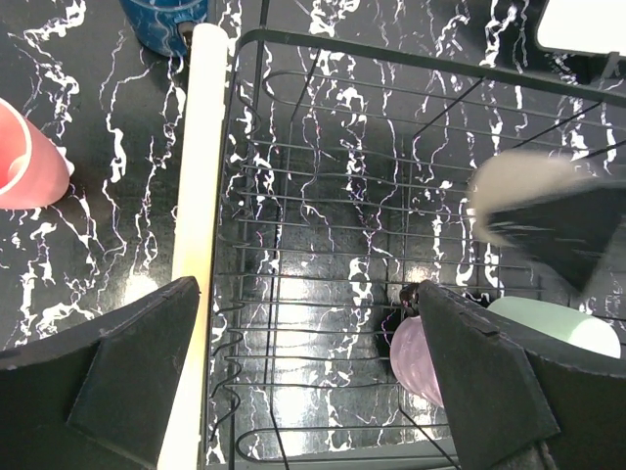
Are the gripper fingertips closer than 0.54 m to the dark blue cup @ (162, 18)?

Yes

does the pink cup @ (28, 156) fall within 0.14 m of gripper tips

No

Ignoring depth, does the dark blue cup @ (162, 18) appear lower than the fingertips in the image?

No

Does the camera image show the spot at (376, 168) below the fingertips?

No

